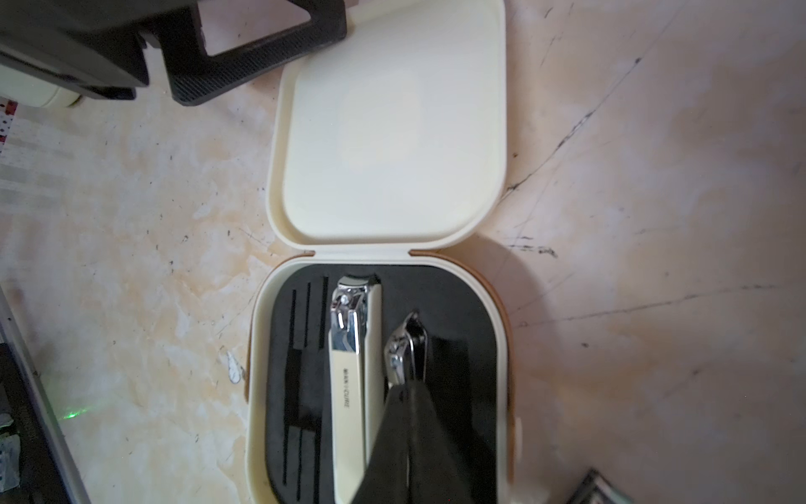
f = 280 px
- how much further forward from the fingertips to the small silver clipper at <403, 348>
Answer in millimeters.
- 10 mm.
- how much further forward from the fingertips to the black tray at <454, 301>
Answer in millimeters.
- 18 mm.
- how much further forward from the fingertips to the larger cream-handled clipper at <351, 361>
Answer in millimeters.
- 11 mm.
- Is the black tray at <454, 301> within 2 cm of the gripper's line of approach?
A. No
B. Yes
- A.
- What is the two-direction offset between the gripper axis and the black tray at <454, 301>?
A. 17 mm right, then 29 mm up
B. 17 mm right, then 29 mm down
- A.
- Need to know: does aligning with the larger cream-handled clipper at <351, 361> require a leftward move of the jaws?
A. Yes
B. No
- A.
